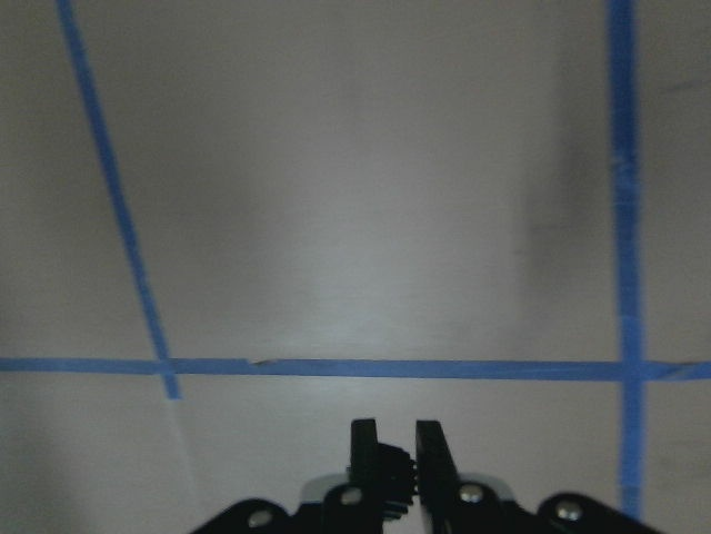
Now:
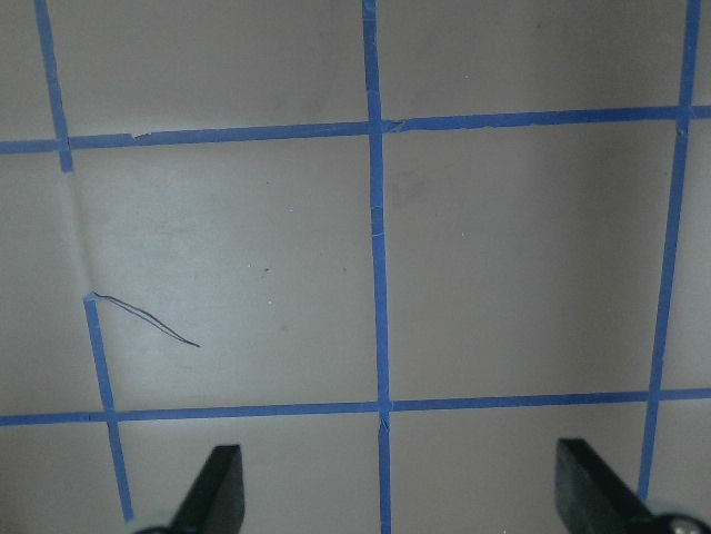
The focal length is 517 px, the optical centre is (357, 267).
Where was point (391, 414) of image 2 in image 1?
out of view
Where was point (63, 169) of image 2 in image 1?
[169, 395]
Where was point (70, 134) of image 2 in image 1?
[173, 355]
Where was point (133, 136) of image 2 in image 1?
[251, 362]
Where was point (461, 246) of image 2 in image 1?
out of view
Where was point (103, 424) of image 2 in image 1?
out of view
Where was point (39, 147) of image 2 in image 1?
[139, 368]
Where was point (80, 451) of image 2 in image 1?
out of view
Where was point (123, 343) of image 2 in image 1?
out of view
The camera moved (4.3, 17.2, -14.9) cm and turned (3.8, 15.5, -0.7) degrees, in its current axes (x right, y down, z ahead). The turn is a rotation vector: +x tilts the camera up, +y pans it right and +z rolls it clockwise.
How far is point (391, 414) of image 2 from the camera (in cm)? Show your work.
Match in image 1: out of view, so can't triangulate
Estimated depth ≈ 46.4 cm
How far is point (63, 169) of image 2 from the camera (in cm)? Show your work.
Match in image 1: (169, 395)
Lens distortion: small
Corrected for the turn = (169, 395) rotated by (-3.8, -15.5, 0.7) degrees = (-20, 452)
Parallax in y = 452 - 169 = 283 px
Pixels from centre = 452 - 267 = 185 px
Depth = (focal length × move down - pixels from centre × move ahead) / parallax = (517 × 17.2 - 185 × (-14.9)) / 283 = (8892.4 - (-2756.5)) / 283 = 11648.9 / 283 = 41.2 cm
